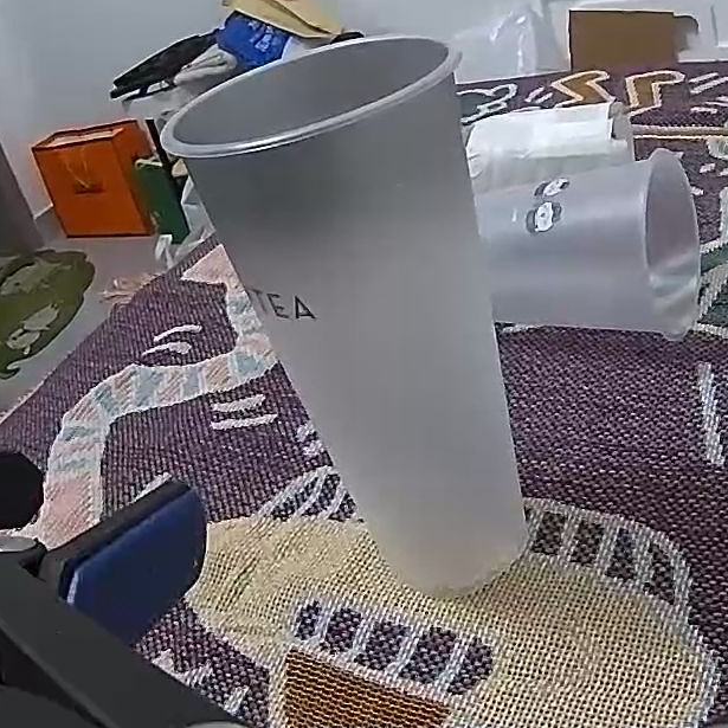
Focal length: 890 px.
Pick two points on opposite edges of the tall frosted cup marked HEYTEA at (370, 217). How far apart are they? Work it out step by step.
Physical span ≈ 16.8 cm
Endpoints: (288, 61), (521, 502)
Span in pixels = √((521 − 288)² + (502 − 61)²) = 499 px
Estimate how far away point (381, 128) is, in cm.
21.1
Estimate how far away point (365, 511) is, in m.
0.293
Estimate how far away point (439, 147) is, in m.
0.227
